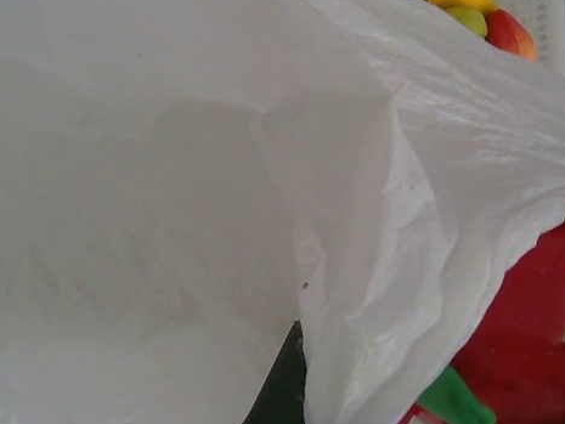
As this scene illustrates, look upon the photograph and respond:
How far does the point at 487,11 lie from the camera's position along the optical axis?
442 mm

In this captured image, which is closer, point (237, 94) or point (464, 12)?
point (237, 94)

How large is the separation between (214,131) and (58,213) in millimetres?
99

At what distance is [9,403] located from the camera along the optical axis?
25.8cm

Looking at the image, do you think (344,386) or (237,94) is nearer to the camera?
(344,386)

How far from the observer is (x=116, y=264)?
0.943 ft

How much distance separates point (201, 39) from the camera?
269mm

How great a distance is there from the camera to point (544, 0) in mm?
447

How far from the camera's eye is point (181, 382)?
29.3 centimetres

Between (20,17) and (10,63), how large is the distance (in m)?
0.026

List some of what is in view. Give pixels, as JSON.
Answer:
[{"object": "film", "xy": [164, 192]}]

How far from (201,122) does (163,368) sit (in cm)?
14.8

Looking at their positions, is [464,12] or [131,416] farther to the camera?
[464,12]

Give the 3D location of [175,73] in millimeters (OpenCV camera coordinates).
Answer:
(-62, -81, 276)

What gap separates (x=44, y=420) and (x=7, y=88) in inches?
7.07

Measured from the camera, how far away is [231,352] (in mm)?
296

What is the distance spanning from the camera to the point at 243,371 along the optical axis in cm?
29.3

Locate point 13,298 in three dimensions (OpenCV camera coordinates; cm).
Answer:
(-14.3, 4.6, 26.4)
